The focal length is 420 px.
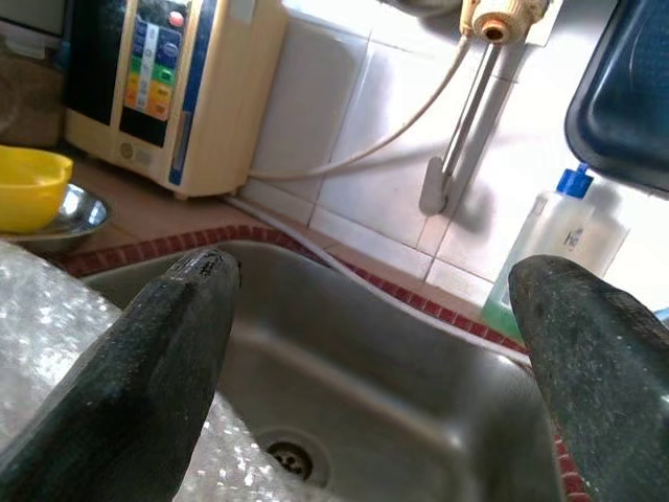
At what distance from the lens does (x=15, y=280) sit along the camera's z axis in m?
0.24

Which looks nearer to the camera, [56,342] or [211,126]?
[56,342]

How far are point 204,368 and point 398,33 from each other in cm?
57.8

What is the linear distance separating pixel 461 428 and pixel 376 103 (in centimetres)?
43.0

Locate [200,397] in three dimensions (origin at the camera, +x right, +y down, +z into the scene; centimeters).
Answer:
(-2.4, 2.8, 7.4)

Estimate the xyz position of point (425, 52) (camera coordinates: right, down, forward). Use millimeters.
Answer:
(122, -250, 546)

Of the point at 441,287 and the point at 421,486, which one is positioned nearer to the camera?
the point at 421,486

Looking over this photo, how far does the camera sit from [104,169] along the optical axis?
1.852 feet

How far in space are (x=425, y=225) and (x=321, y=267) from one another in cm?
15.8

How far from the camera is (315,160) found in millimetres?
619

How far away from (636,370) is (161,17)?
0.56m

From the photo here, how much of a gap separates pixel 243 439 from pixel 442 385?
36.9 centimetres

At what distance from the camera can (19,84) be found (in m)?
0.49

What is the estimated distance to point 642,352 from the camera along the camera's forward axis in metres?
0.06

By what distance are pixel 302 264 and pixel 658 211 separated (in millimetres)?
420

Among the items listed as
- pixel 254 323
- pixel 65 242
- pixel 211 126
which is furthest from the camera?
pixel 254 323

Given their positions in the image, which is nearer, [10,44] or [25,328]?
[25,328]

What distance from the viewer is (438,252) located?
574 mm

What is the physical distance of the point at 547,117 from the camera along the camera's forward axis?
1.652ft

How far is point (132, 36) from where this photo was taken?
49.5cm

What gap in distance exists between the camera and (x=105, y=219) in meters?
0.35

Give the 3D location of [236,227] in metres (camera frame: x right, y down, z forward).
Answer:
(-0.125, -0.021, 0.542)

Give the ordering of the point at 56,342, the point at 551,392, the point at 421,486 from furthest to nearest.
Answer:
the point at 421,486, the point at 56,342, the point at 551,392
